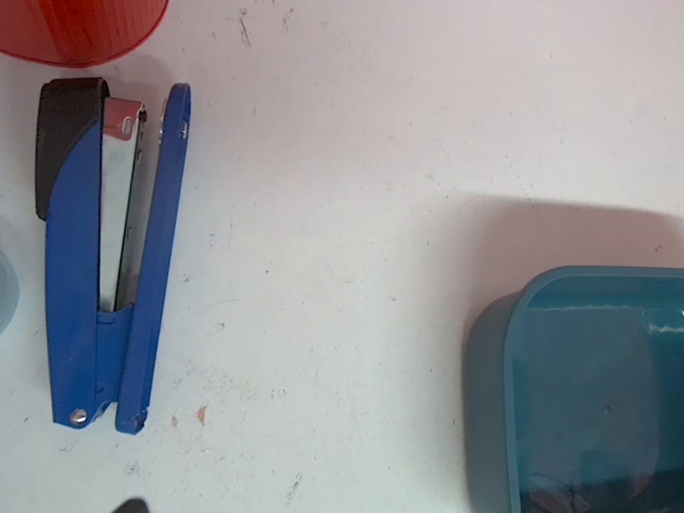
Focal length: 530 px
**Figure out whether the spot at (5, 440) or the spot at (469, 55) is nearer the camera.**
The spot at (5, 440).

**Work out how far the spot at (465, 434) is from the camera's viewpoint. In centimeters, please.**
~31.4 cm.

**Compare the depth of the spot at (618, 313) and the spot at (502, 502). Which is farther?**
The spot at (618, 313).

**Find the distance between the spot at (74, 345) and the camera. In centimeters, please.**
~24.3 cm.

**For the log: distance between the spot at (267, 48) and the spot at (502, 502)? In centimeters, please.**
~26.8 cm.

**i need the depth for the spot at (267, 48)
In centimeters, please.**
~31.4 cm.

